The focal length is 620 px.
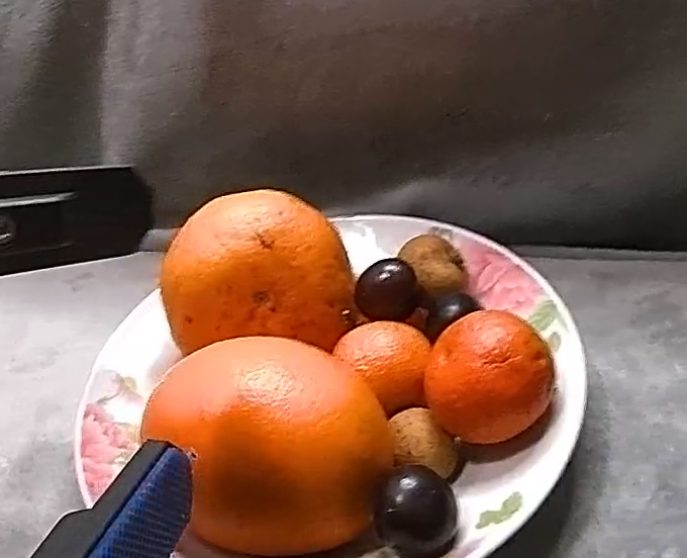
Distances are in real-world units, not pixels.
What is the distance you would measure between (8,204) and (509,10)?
20.2cm

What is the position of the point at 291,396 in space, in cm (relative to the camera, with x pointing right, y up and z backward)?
(-1.4, -3.0, -15.8)

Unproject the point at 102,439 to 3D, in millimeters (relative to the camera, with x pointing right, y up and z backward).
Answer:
(-87, -56, -206)

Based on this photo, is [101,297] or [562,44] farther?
[101,297]

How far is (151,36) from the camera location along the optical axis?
0.900 feet

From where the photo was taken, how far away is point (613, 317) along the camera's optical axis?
23.9 cm

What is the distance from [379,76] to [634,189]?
0.125m

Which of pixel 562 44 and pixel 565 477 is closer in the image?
pixel 565 477

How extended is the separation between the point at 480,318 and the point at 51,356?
0.712 ft

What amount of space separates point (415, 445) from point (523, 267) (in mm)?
85

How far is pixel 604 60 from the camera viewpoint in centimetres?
22.7

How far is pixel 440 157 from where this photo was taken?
0.929 ft

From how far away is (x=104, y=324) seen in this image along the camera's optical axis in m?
0.298

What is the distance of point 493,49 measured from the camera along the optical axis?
0.783 feet

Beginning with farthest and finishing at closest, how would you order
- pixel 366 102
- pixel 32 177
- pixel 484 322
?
pixel 366 102
pixel 484 322
pixel 32 177

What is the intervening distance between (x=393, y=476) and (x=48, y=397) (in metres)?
0.185

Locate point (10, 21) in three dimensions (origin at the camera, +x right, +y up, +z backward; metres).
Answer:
(-0.188, 0.137, -0.286)

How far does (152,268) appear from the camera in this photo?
13.04 inches

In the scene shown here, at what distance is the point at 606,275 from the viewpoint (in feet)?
0.855

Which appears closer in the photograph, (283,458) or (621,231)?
(283,458)

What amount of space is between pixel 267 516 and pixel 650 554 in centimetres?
11.3

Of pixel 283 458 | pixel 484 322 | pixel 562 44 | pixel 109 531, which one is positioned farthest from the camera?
pixel 562 44

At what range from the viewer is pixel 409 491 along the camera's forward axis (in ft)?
0.499
